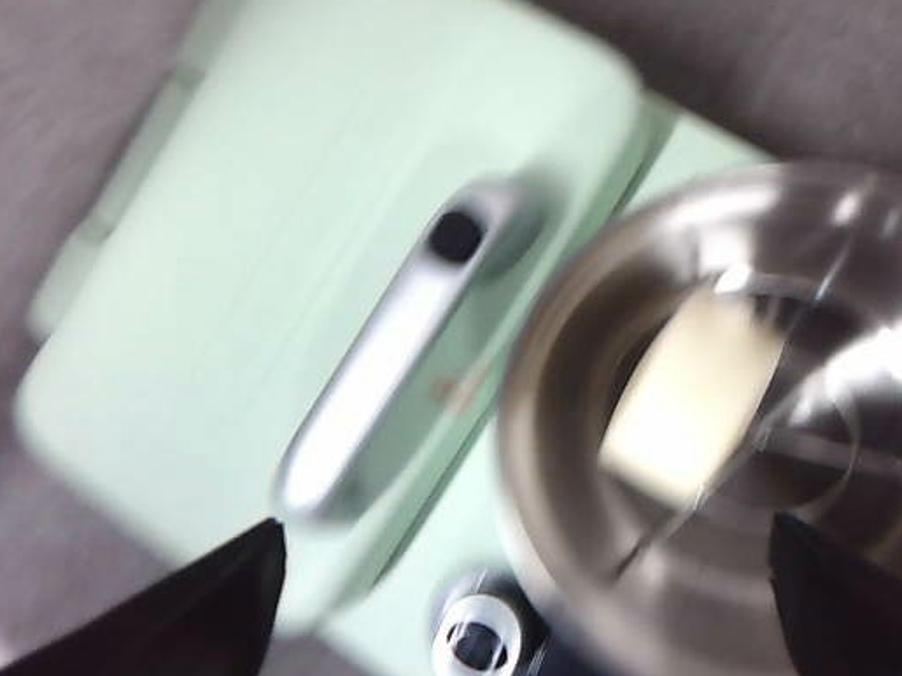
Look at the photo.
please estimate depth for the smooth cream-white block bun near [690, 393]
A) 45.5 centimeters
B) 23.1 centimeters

B)

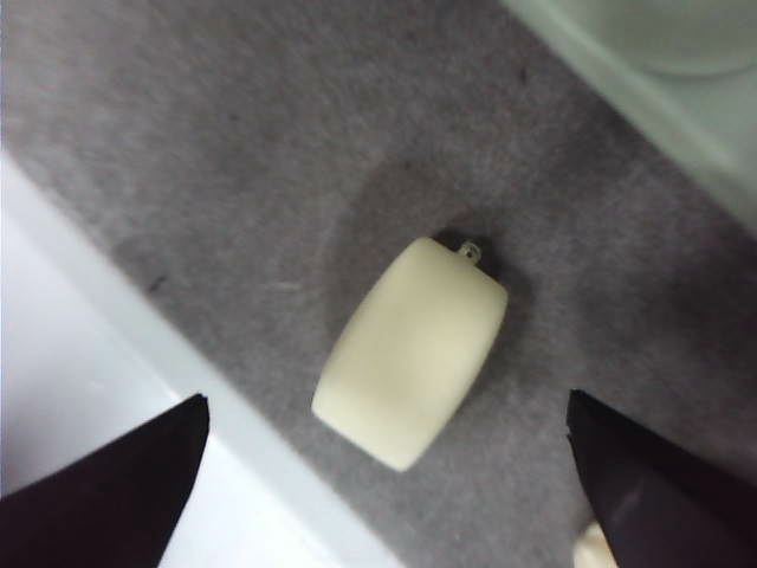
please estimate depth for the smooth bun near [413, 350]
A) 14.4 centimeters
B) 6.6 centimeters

A)

